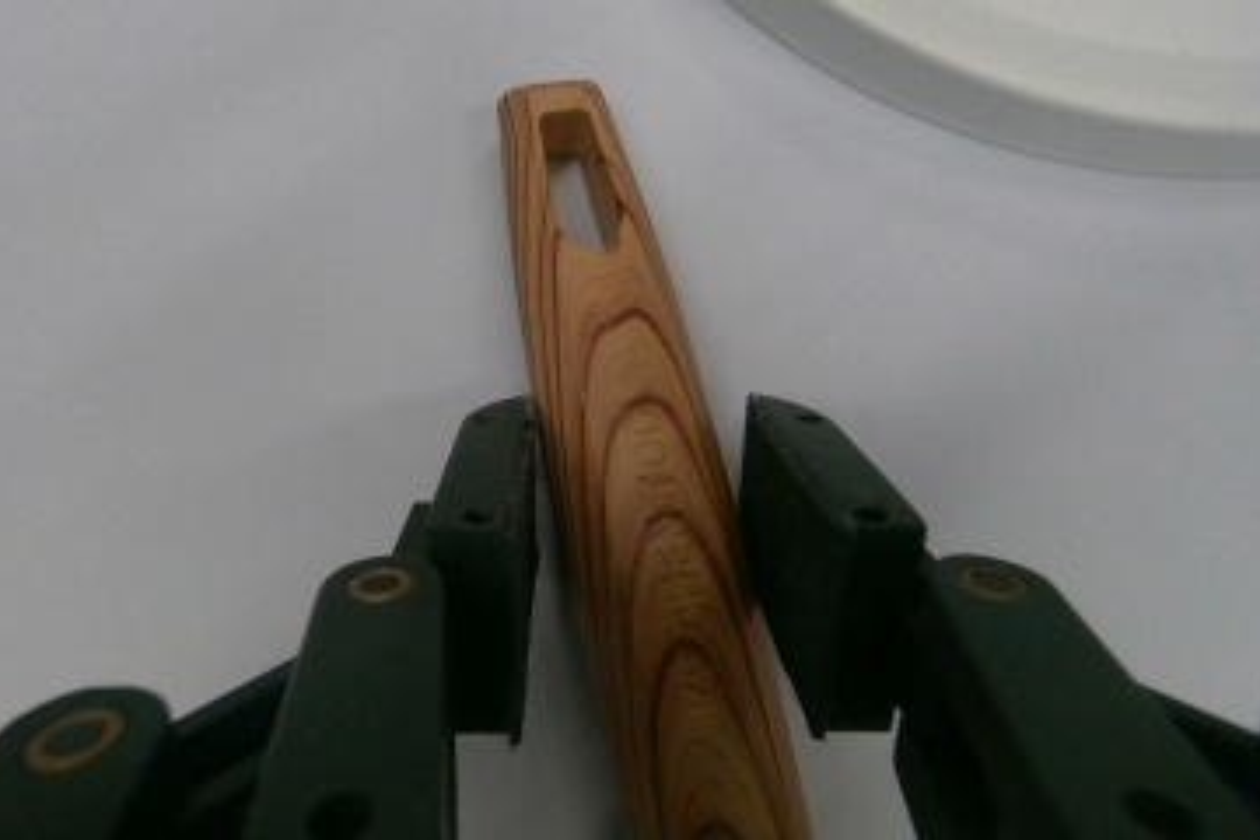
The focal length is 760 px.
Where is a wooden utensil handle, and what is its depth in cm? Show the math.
Position in the image: (635, 456)
Endpoints: (554, 489), (718, 450)
Apparent size = √((718 - 554)² + (489 - 450)²) = 169 px
Physical size ≈ 1.9 cm
Depth = focal length · physical size / apparent size = 760 · 1.9 / 169 = 8.5 cm
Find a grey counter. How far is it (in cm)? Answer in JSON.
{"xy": [85, 264], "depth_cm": 11.5}
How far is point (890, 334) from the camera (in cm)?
11.1
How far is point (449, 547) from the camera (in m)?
0.071
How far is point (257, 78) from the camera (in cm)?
11.8
